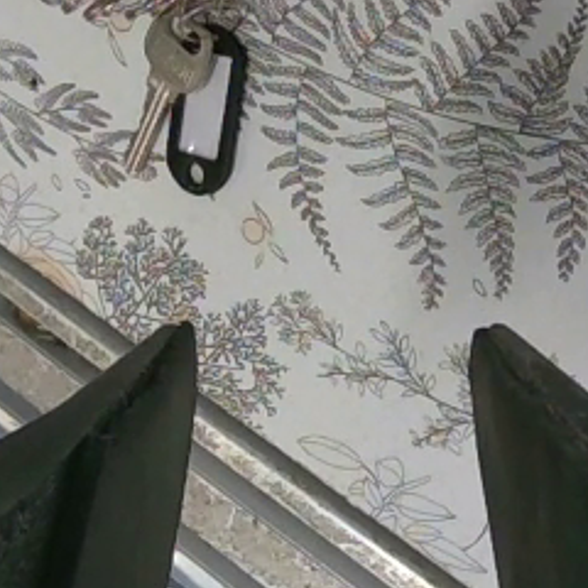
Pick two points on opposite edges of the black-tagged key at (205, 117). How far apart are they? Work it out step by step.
True size ≈ 4.8 cm
Endpoints: (193, 191), (220, 29)
Apparent size = √((220 − 193)² + (191 − 29)²) = 164 px
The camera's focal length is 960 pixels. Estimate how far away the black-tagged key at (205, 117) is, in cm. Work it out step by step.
Depth = focal length × true size ÷ apparent size = 960 × 4.8 ÷ 164 = 28.1 cm
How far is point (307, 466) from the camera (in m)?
0.284
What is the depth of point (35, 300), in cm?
31.7
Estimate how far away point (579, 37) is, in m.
0.227
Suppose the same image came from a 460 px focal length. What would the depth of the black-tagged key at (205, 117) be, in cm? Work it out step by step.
Depth = focal length × true size ÷ apparent size = 460 × 4.8 ÷ 164 = 13.5 cm
